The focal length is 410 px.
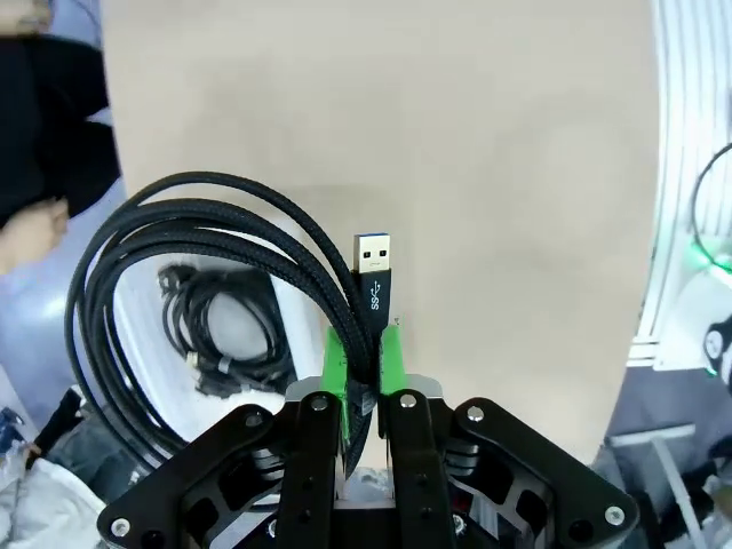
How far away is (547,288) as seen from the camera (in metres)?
0.41

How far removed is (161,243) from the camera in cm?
13.7

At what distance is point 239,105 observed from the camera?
0.38 m

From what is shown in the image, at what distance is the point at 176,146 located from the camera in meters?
0.41

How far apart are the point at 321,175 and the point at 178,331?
0.25 m

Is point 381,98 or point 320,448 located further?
point 381,98

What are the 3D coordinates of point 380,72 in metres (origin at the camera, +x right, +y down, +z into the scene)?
(0.014, -0.192, 0.348)

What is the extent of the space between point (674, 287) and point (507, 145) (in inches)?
16.06

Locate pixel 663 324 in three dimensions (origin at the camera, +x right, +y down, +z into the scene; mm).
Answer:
(485, 70, 550)

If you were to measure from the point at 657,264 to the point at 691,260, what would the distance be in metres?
0.06

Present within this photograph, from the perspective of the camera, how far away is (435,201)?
39.4cm

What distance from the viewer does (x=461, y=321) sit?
0.45m

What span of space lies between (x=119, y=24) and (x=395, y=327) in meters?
0.48

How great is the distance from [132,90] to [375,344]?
0.43 meters

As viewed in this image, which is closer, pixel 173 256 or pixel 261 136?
pixel 261 136

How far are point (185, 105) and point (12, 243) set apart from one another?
1.358ft

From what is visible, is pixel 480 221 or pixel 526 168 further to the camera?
pixel 480 221

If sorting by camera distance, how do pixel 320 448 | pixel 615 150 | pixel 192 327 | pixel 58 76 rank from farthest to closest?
pixel 58 76, pixel 192 327, pixel 615 150, pixel 320 448

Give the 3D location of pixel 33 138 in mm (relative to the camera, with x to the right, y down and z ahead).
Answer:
(-526, -225, 477)

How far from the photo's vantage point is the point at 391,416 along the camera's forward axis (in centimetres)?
10.7

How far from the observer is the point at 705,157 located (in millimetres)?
432

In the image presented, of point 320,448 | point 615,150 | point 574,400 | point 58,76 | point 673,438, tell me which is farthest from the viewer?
point 673,438

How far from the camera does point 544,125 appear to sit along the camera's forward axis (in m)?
0.34
